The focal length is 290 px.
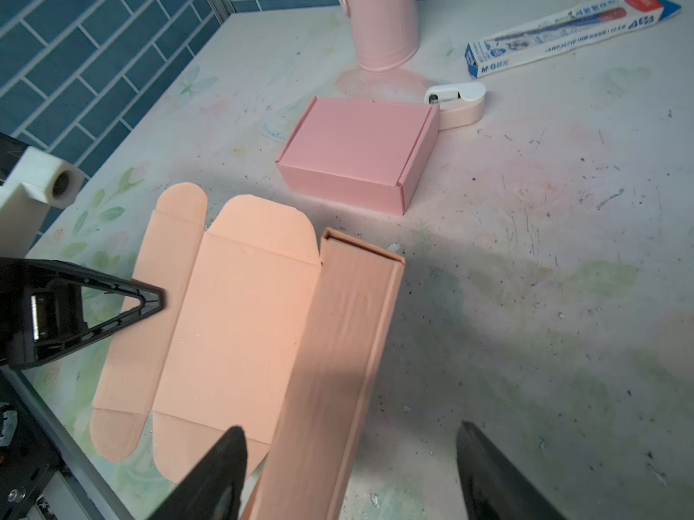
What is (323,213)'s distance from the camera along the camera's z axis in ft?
1.112

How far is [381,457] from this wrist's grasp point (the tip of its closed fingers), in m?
0.154

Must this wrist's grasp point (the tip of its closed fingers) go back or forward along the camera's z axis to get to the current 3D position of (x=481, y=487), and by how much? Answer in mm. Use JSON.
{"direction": "back", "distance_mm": 19}

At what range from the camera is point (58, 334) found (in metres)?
0.197

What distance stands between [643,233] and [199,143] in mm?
556

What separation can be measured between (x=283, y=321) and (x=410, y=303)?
0.113 meters

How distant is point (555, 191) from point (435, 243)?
11.7cm

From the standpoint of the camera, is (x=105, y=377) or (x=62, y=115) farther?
(x=62, y=115)

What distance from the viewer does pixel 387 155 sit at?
294mm

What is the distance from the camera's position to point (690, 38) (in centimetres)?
31.0

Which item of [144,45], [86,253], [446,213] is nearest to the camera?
[446,213]

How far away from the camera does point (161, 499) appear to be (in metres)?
0.247

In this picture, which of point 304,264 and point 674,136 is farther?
point 674,136

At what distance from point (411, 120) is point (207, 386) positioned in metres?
0.300

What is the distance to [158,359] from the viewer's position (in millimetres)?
228

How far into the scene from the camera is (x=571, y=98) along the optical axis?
317 millimetres

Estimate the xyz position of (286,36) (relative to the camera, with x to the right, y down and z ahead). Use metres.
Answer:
(-0.111, -0.384, 0.555)

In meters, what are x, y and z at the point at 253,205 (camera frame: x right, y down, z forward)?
(-0.077, -0.041, 0.244)

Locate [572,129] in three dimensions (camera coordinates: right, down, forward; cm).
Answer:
(22.5, -12.2, 30.0)

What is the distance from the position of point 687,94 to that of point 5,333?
57.5 cm

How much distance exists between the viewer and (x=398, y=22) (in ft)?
1.254

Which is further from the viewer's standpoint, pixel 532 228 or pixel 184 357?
pixel 532 228

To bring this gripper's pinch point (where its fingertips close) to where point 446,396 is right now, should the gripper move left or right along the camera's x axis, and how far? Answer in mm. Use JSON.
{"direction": "right", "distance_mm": 78}

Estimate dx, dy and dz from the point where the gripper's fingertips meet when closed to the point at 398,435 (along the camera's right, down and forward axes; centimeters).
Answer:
(4.1, 7.2, 12.8)

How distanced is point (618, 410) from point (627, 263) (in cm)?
10.7

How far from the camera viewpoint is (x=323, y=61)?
0.482 meters

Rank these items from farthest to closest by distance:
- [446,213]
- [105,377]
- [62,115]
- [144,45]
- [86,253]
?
[144,45] > [62,115] > [86,253] > [446,213] > [105,377]
